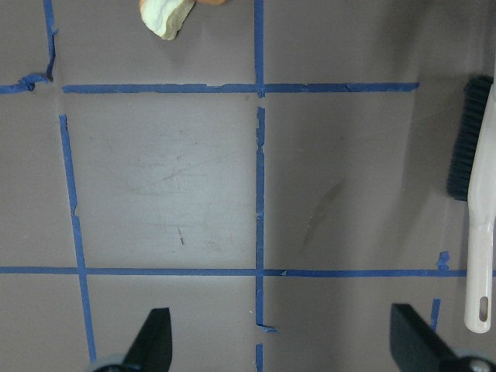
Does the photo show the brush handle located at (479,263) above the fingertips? yes
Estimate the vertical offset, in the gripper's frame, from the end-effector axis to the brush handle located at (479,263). 5.1 centimetres down
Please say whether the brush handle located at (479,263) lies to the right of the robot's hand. yes
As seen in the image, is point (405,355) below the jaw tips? yes
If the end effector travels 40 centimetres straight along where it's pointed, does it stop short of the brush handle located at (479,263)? no
